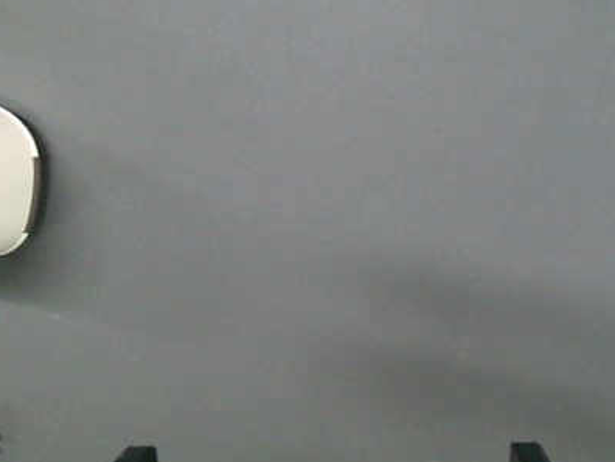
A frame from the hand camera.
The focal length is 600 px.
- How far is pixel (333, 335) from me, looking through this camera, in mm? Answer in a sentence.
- The distance between the lens and pixel (333, 335) is 558 mm.
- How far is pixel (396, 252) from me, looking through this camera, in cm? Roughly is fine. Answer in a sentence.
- The z-distance from the camera to pixel (396, 252) is 53 cm.
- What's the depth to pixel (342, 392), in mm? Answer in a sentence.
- Looking through the camera, pixel (342, 392) is about 570 mm away.
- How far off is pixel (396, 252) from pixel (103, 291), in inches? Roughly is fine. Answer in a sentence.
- Measured in 3D, the distance from pixel (103, 291) to pixel (396, 252) is 11 in.
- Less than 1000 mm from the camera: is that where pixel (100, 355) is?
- Yes
